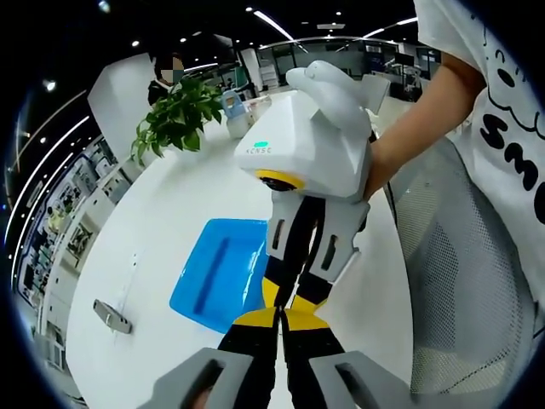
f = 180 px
> Compute the depth of the point at (329,258) in camera coordinates.
[A] 9.3 centimeters [B] 27.7 centimeters [C] 19.2 centimeters [D] 13.3 centimeters
[D] 13.3 centimeters
> is the point at (217,152) nearer to camera compared to the blue container at (216,272)
[A] Yes [B] No
[B] No
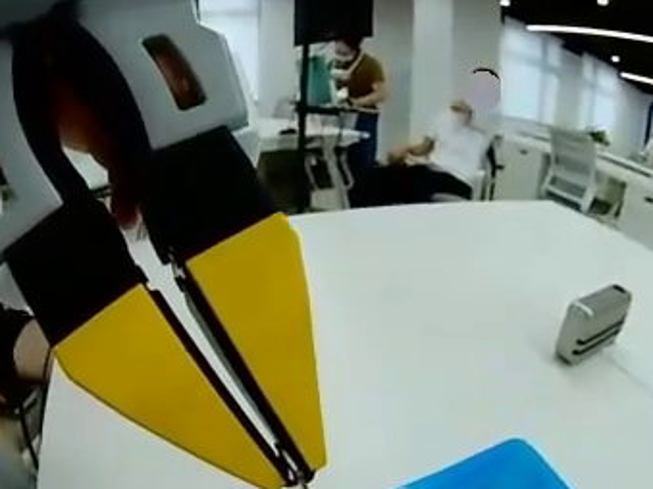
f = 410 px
> Compute the depth of the point at (64,12) in camera coordinates.
[A] 1.7 centimeters [B] 3.5 centimeters [C] 0.8 centimeters [D] 7.2 centimeters
[D] 7.2 centimeters
> is the point at (557,389) nearer to camera compared to the point at (426,195)
[A] No [B] Yes
[B] Yes
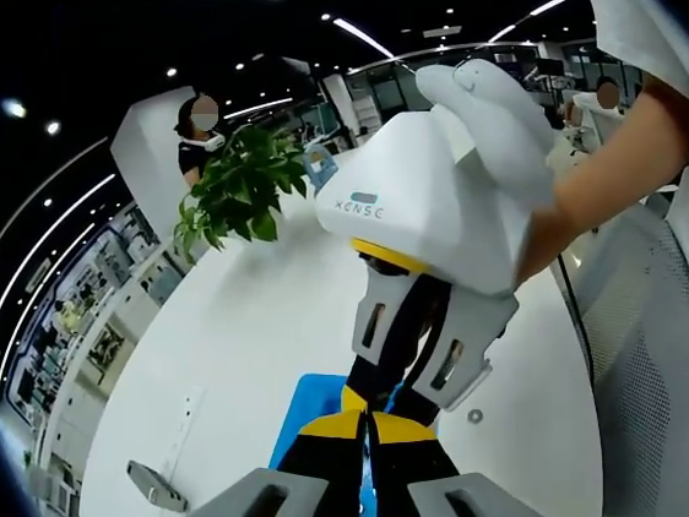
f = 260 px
> Compute the depth of the potted plant at (238,195) in camera coordinates.
[A] 49.9 centimeters [B] 186.2 centimeters [C] 77.4 centimeters [D] 120.0 centimeters
[A] 49.9 centimeters
> is the point at (479,375) nearer to camera compared to the point at (150,254)
[A] Yes [B] No
[A] Yes
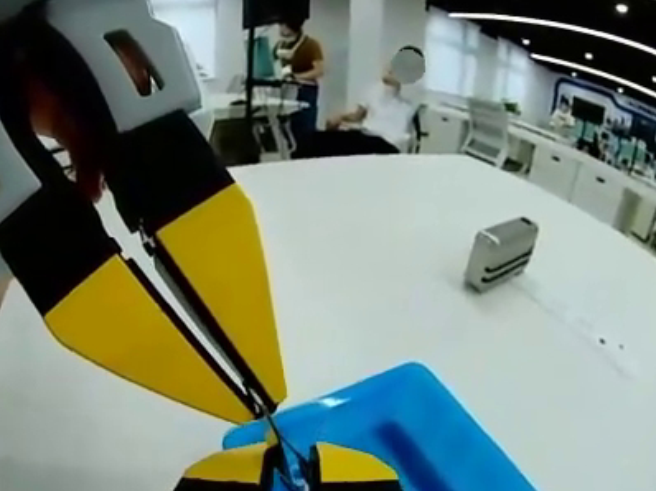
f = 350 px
> Compute the depth of the small grey box at (501,251) in camera coordinates.
[A] 71.8 centimeters [B] 35.7 centimeters [C] 17.7 centimeters [D] 8.8 centimeters
[B] 35.7 centimeters
> is the container at (449,490) nearer to camera compared to the point at (203,317)
[A] No [B] Yes
[A] No
